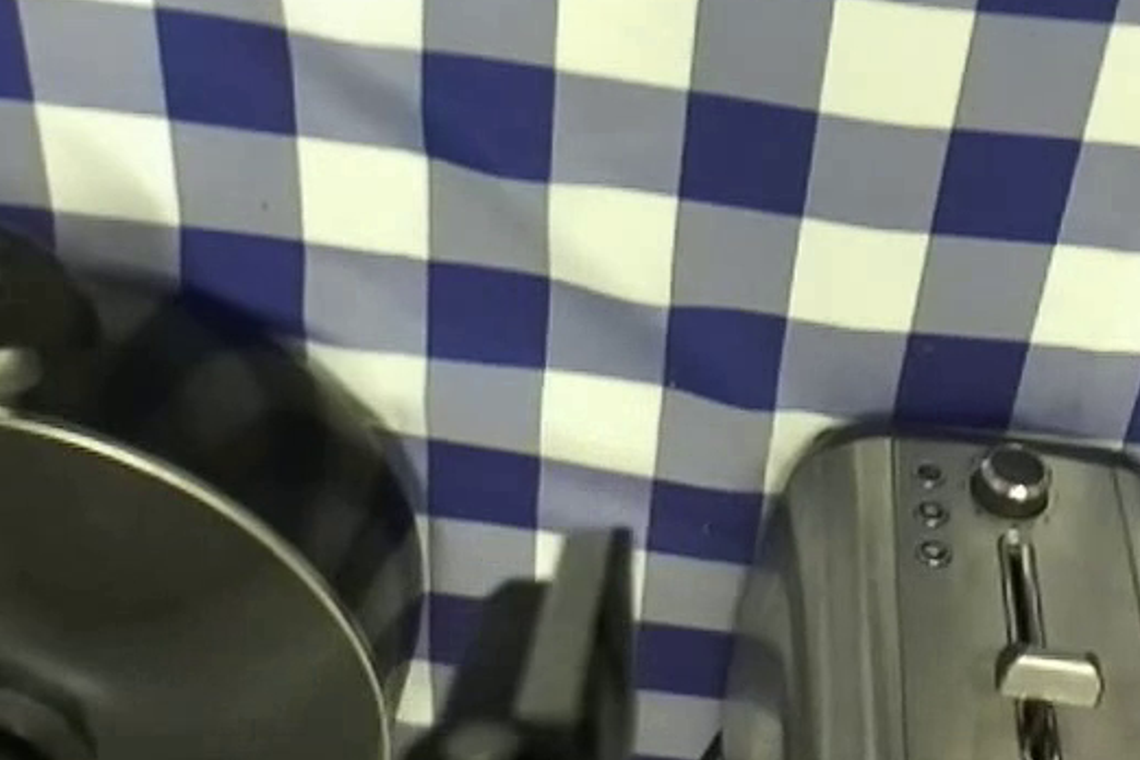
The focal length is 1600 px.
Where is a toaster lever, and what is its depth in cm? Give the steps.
Pixel: (1053, 678)
Edges: (996, 674), (1102, 683)
Size in the image = √((1102 − 996)² + (683 − 674)²) = 106 px
True size ≈ 3.1 cm
Depth = focal length × true size ÷ size in the image = 1600 × 3.1 ÷ 106 = 46.8 cm
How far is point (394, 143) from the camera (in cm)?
54.1
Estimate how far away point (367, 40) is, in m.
0.520
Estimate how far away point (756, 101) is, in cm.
52.7
